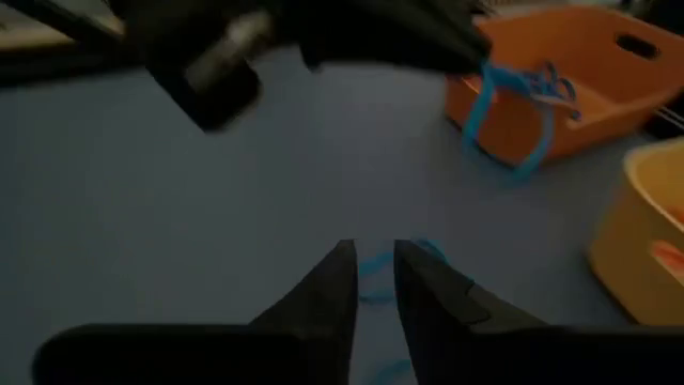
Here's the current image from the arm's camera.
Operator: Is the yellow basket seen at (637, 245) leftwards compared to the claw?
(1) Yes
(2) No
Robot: (2) No
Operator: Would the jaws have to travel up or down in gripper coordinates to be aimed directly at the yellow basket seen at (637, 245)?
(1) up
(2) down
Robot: (2) down
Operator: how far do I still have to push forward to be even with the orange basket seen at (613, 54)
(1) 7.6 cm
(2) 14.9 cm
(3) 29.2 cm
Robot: (3) 29.2 cm
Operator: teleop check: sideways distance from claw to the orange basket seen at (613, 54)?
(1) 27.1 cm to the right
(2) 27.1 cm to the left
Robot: (1) 27.1 cm to the right
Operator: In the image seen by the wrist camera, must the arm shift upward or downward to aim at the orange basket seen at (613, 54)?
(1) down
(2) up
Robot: (2) up
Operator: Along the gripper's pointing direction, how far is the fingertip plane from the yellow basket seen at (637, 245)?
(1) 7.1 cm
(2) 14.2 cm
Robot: (1) 7.1 cm
